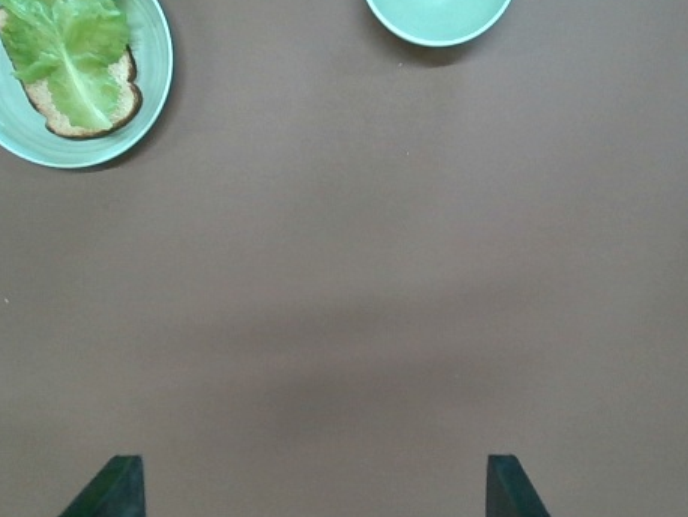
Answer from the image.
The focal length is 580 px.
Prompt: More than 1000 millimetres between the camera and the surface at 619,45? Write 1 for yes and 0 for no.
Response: 0

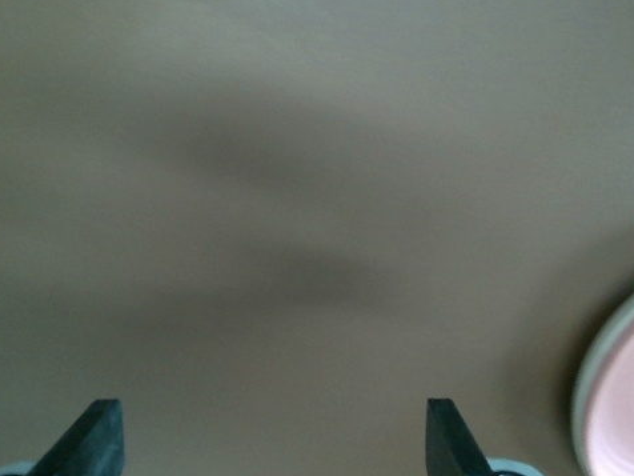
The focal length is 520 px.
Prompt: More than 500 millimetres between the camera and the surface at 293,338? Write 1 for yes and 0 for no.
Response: 0

